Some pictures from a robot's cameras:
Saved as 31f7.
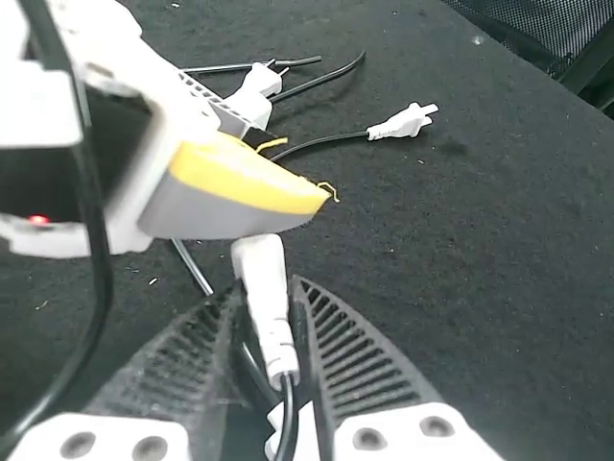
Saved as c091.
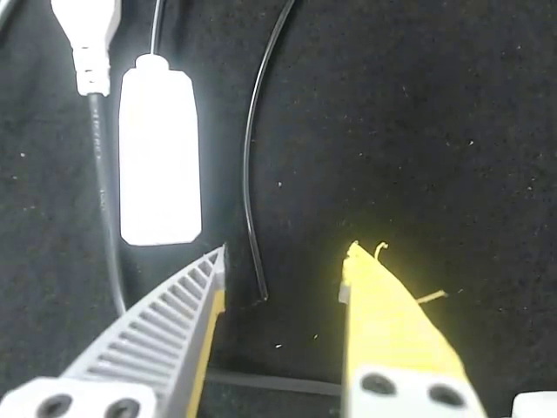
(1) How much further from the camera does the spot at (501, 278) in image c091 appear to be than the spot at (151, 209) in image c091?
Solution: 4.4 cm.
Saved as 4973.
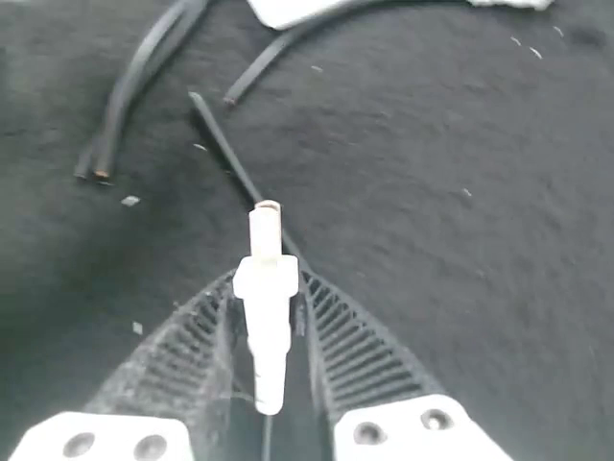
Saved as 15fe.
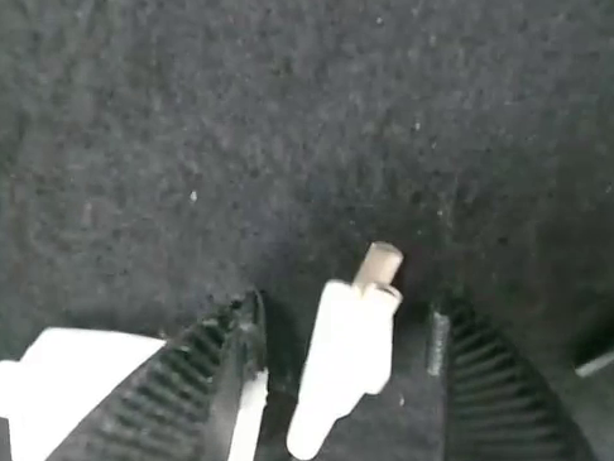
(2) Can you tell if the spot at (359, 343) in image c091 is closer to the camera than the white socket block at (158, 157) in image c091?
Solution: Yes.
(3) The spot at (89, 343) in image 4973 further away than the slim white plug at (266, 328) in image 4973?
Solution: Yes.
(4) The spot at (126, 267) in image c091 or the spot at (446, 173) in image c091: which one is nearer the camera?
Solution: The spot at (126, 267) in image c091.
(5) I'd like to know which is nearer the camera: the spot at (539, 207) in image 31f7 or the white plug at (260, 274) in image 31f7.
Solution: The white plug at (260, 274) in image 31f7.
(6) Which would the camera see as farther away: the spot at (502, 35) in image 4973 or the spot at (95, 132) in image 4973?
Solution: The spot at (502, 35) in image 4973.
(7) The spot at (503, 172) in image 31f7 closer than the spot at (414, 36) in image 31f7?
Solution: Yes.
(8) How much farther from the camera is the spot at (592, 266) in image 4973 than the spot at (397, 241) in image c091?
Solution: 3.3 cm.
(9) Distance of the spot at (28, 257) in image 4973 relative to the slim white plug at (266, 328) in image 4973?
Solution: 8.0 cm.
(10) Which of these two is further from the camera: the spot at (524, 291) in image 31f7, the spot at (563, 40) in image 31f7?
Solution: The spot at (563, 40) in image 31f7.
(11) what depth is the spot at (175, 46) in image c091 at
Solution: 14.8 cm.
